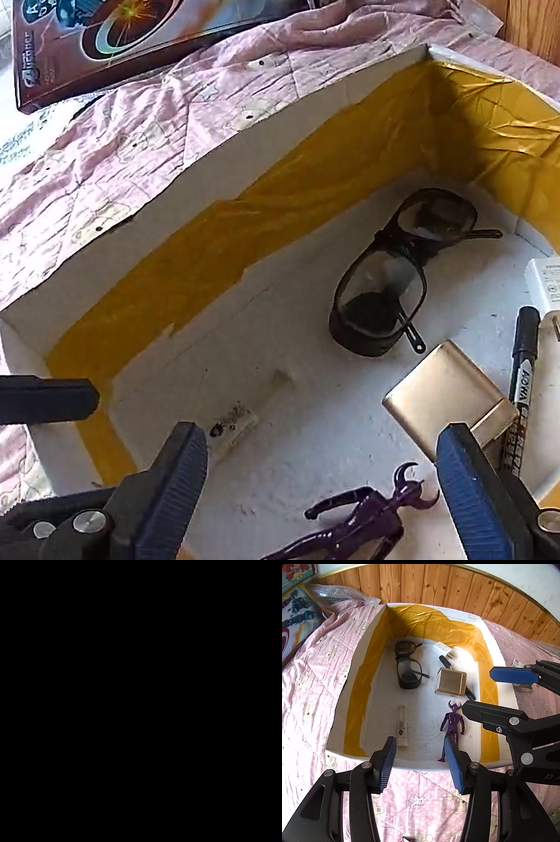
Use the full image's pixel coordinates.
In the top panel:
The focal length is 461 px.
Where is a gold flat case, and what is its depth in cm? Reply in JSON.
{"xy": [443, 398], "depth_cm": 21.0}
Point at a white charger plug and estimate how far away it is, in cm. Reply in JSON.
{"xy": [553, 286], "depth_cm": 26.7}
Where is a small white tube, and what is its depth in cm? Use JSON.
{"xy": [237, 420], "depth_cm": 26.0}
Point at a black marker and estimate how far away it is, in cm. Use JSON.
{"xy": [520, 380], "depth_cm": 24.7}
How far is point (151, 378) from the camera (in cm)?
29.0
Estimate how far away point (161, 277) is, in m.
0.249
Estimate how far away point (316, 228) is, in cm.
31.4
